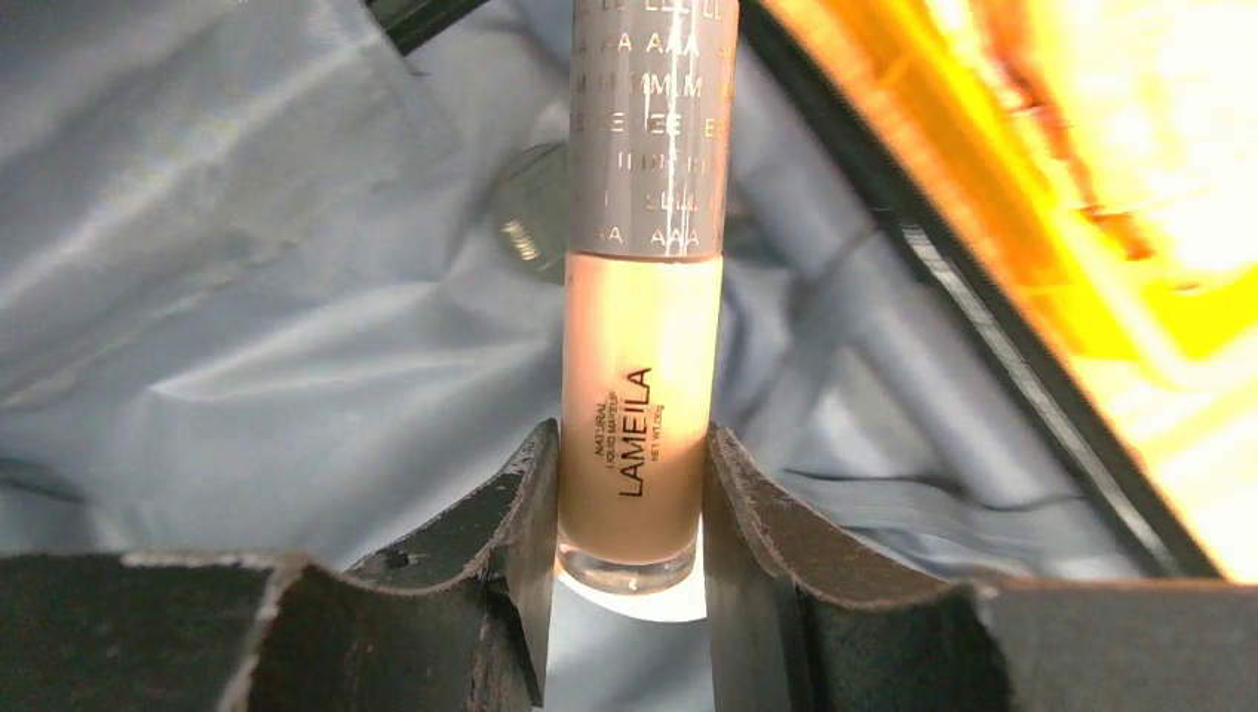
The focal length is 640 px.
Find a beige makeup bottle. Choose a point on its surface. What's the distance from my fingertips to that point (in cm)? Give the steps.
Where the fingertips would meet: at (634, 437), depth ≈ 14.9 cm
Beige makeup bottle: at (653, 45), depth ≈ 10.6 cm
Forward = object depth − fingertip depth = 10.6 − 14.9 = -4.3 cm
Right of the fingertips ≈ 0.4 cm
Down from the fingertips ≈ -7.0 cm
Distance = √(forward² + right² + down²) = √((-4.3)² + 0.4² + (-7.0)²) = 8.2 cm
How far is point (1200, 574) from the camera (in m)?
0.200
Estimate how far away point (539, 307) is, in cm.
30.1
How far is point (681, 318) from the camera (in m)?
0.118
